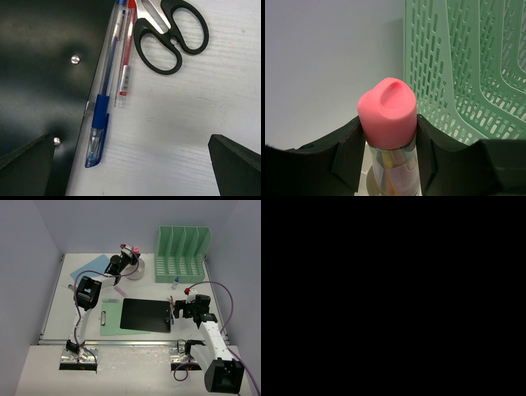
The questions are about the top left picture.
Does the blue pen at x=103, y=103 lie left or right of the jaws? Reply in plain English. Left, judging by the image.
Along the gripper's axis, how far is the red pen at x=129, y=50 ahead of the jaws? (Unit: cm) Reply in plain English. The red pen at x=129, y=50: 9.4 cm.
